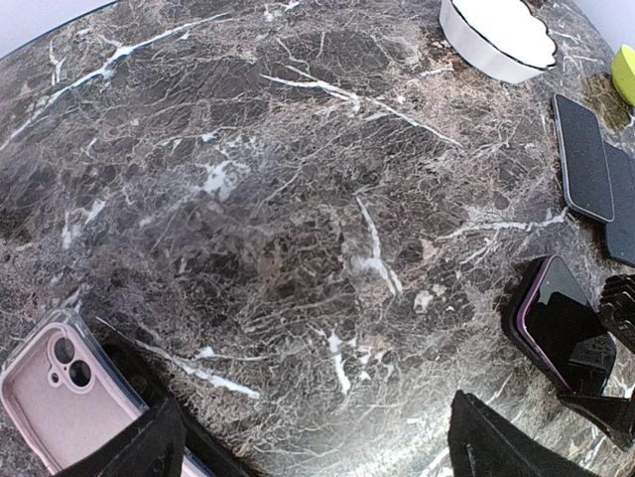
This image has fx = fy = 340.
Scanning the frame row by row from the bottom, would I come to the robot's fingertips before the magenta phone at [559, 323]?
Yes.
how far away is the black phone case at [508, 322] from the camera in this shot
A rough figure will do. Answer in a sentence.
The depth is 21 cm.
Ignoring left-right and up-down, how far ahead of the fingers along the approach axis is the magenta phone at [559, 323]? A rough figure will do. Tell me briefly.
Estimated 10 cm.
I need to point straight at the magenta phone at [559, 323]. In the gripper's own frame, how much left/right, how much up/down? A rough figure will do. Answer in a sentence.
In the gripper's frame, pointing the fingers straight at the magenta phone at [559, 323] calls for a shift of 19 cm to the right and 6 cm down.
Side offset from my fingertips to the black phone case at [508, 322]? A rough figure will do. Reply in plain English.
For the black phone case at [508, 322]: 14 cm to the right.
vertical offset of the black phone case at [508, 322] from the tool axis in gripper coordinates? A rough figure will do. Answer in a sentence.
The up/down move of the end effector in its own frame that lines it up with the black phone case at [508, 322] is 6 cm down.
